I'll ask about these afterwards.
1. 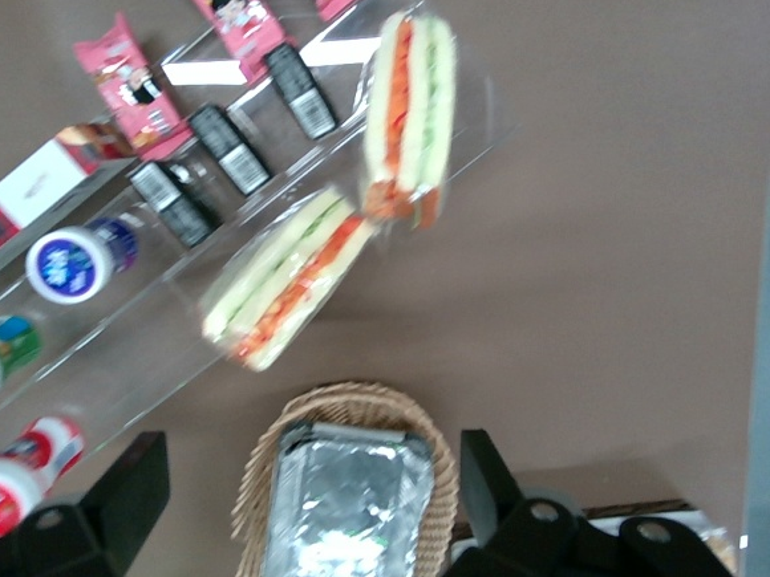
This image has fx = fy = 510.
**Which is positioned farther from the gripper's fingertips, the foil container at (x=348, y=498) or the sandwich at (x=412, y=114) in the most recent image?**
the foil container

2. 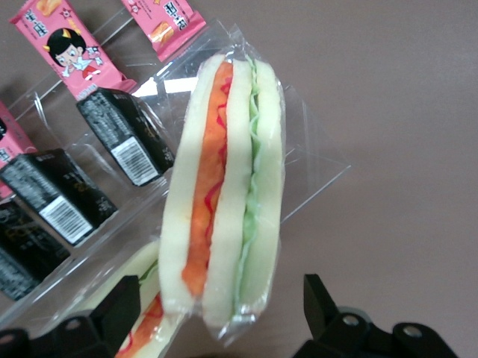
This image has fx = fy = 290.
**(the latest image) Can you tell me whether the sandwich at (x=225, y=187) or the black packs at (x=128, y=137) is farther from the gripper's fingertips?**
the black packs

